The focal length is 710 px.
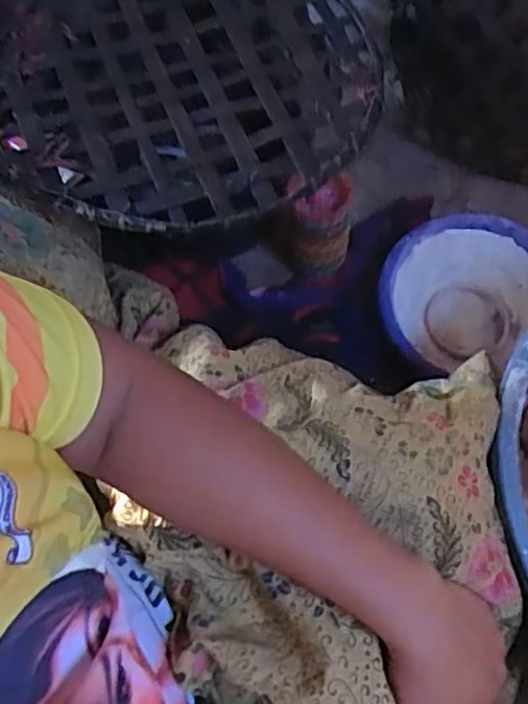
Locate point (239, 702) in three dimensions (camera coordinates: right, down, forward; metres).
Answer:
(-0.014, 0.204, 0.424)

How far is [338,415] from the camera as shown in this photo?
48.5cm

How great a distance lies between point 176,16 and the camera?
672mm

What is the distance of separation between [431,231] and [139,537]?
0.498 m

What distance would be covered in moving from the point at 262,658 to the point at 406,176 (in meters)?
0.642

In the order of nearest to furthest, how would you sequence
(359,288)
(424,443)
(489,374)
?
(424,443) → (489,374) → (359,288)

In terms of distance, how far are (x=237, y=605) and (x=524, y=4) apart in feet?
2.218

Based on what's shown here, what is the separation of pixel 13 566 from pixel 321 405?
0.267 metres

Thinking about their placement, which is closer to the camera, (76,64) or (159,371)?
(159,371)

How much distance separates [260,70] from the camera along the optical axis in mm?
659

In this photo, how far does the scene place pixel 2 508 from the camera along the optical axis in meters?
0.282

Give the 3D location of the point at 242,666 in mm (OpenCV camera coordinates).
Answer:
(-11, 171, 396)

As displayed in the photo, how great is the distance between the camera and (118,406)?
15.11 inches

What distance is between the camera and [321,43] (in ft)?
2.210

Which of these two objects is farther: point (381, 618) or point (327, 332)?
point (327, 332)

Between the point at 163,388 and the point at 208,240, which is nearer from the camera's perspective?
the point at 163,388

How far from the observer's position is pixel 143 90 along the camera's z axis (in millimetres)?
634

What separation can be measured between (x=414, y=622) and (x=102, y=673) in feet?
0.576

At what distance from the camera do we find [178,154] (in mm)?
607

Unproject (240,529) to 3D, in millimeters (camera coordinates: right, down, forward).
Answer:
(-13, 97, 397)

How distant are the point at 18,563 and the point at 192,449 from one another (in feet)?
0.438

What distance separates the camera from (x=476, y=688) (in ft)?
1.349

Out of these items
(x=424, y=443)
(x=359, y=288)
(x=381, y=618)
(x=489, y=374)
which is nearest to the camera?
(x=381, y=618)
